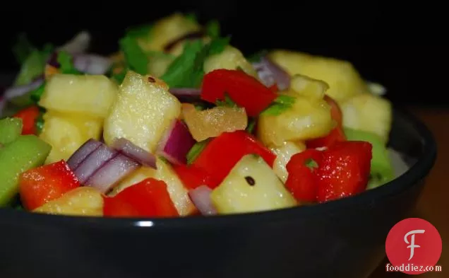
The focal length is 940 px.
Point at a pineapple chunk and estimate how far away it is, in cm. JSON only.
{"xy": [322, 71], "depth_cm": 28.6}
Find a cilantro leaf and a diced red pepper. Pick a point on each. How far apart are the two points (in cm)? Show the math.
Cilantro leaf: pixel (134, 54), depth ≈ 27.8 cm
Diced red pepper: pixel (230, 153), depth ≈ 22.6 cm
Offset in the image plane ≈ 4.0 cm
Depth offset = 27.8 - 22.6 = 5.2 cm
Distance = √(offset in the image plane² + depth offset²) = √(4.0² + 5.2²) = 6.6 cm
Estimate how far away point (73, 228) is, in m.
0.193
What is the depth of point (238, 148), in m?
0.227
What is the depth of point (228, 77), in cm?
24.0
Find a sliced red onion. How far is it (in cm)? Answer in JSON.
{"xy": [111, 172], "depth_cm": 22.5}
